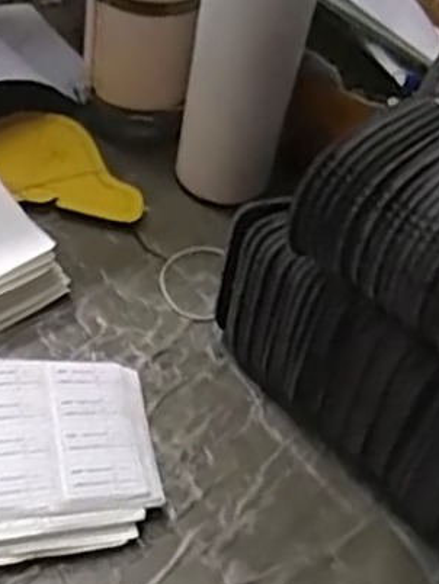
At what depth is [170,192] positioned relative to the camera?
0.60 meters

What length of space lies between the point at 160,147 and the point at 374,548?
0.30 m

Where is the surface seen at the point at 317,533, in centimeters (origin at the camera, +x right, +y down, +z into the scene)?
(4.8, 11.9, 45.6)

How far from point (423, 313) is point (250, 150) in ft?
0.73

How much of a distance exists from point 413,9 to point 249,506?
35.9 centimetres

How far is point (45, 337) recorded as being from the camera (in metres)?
0.51

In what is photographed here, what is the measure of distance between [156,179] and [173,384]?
0.17 meters

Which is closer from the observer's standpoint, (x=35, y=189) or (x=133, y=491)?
(x=133, y=491)

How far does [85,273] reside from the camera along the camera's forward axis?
1.765 feet

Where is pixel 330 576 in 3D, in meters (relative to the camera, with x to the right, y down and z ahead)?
(0.052, 0.135, 0.443)

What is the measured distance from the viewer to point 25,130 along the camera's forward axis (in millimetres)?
596

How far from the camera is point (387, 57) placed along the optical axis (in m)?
0.55

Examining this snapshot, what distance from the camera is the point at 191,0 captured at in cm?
53.0

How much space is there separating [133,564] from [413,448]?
5.69 inches

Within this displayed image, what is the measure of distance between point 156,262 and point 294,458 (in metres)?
0.15

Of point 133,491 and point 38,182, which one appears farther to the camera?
point 38,182

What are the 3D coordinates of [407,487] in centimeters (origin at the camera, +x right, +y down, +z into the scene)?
(9.1, 9.5, 45.5)

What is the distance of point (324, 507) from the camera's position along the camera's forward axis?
46.6 centimetres

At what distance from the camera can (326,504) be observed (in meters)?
0.47

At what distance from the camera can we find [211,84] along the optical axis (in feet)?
1.79
